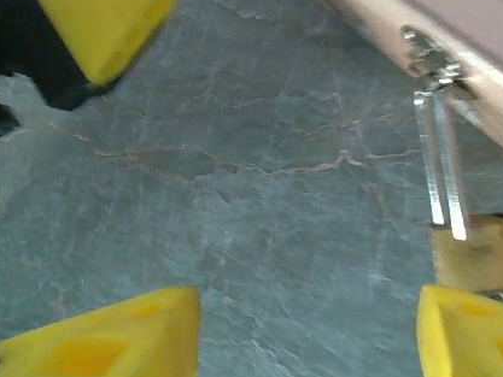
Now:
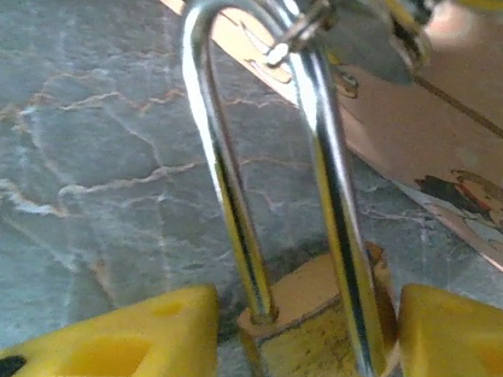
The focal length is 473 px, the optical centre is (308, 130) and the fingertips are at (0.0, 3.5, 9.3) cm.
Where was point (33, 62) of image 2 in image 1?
[360, 100]
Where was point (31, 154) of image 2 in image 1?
[356, 140]
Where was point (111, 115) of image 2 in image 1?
[389, 124]
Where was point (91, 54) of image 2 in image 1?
[383, 97]
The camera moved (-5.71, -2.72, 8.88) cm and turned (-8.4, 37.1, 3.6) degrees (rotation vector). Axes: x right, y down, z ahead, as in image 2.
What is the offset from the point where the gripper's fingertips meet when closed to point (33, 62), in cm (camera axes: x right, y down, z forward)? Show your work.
Same point in image 1: (360, 100)
Lens distortion: small
With the camera's turn undone = (360, 100) rotated by (8.4, -37.1, -3.6) degrees = (17, 23)
Shift in y = 23 - 62 = -39 px
Pixels from centre = 23 - 130 = -107 px
Depth = (focal length * move down - pixels from centre * move ahead) / shift = (473 * (-2.72) - (-107) * 8.88) / (-39) = (-1286.56 - (-950.16)) / (-39) = -336.4 / (-39) = 8.6 cm
Right of the camera = (x - centre x) * depth / focal length = (33 - 308) * 8.6 / 473 = -5.0 cm
Down from the camera = (y - centre y) * depth / focal length = (62 - 130) * 8.6 / 473 = -1.2 cm
Offset = (right, down, depth) - fingertips = (-5.0, -1.2, 8.6) - (0.0, 3.5, 9.3) = (-5.0, -4.7, -0.7) cm
If I closed now, would that point be between the fingertips? no
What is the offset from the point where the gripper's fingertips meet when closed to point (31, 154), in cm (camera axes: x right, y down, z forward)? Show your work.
Same point in image 1: (356, 140)
Lens distortion: small
With the camera's turn undone = (356, 140) rotated by (8.4, -37.1, -3.6) degrees = (17, 71)
Shift in y = 71 - 154 = -83 px
Pixels from centre = 71 - 130 = -59 px
Depth = (focal length * move down - pixels from centre * move ahead) / shift = (473 * (-2.72) - (-59) * 8.88) / (-83) = (-1286.56 - (-523.92)) / (-83) = -762.64 / (-83) = 9.2 cm
Right of the camera = (x - centre x) * depth / focal length = (31 - 308) * 9.2 / 473 = -5.4 cm
Down from the camera = (y - centre y) * depth / focal length = (154 - 130) * 9.2 / 473 = 0.5 cm
Offset = (right, down, depth) - fingertips = (-5.4, 0.5, 9.2) - (0.0, 3.5, 9.3) = (-5.4, -3.0, -0.1) cm
If I closed now, would that point be between the fingertips? no
